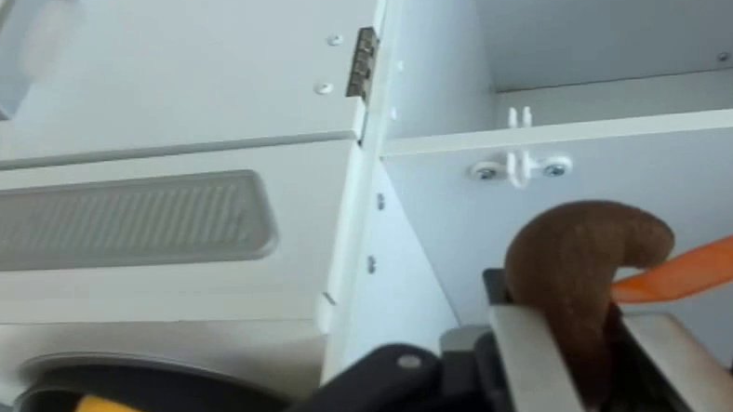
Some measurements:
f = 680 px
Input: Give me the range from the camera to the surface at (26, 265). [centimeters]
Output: 31.4
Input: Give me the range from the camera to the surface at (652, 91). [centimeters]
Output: 61.3
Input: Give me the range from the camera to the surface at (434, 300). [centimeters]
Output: 38.0
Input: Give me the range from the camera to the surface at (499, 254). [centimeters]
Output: 35.8
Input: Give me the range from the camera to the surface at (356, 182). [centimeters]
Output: 29.6
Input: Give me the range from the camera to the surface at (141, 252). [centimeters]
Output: 29.8
